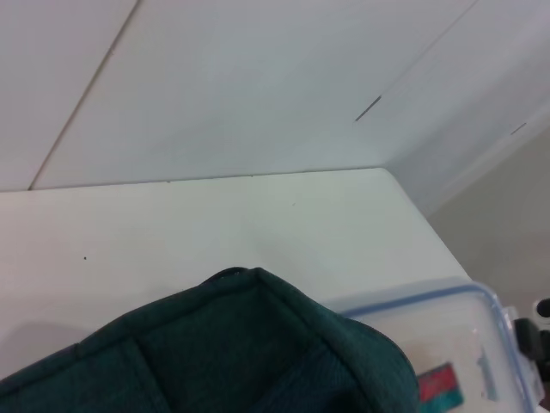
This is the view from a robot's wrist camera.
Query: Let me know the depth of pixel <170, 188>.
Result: 52.2 cm or so.
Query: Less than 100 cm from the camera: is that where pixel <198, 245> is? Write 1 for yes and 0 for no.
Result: 1
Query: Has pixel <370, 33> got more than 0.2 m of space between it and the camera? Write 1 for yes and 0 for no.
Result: 1
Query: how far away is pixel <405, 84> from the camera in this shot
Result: The camera is 63.0 cm from pixel <405, 84>.
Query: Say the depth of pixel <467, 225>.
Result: I'd say 150.0 cm.
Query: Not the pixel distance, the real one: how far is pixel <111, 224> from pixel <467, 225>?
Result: Around 126.4 cm, point to point.
